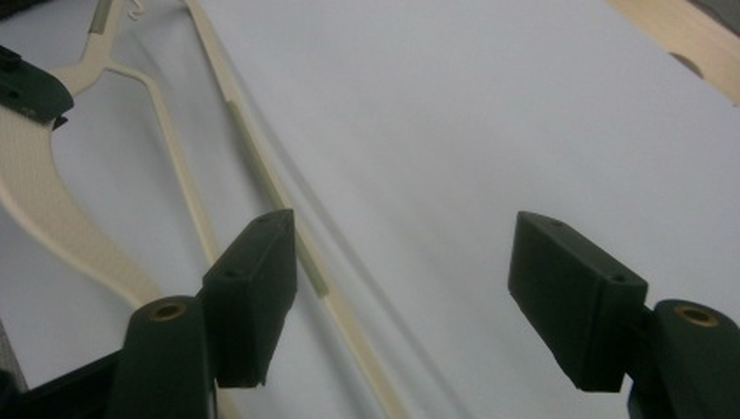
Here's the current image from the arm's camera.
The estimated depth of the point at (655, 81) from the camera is 11.6 inches.
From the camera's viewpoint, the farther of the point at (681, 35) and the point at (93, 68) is the point at (681, 35).
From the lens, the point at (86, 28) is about 11.9 inches away.
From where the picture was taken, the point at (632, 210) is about 10.1 inches away.
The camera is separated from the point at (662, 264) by 9.6 inches.
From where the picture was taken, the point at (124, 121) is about 10.7 inches away.
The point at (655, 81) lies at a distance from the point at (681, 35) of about 3.7 inches.
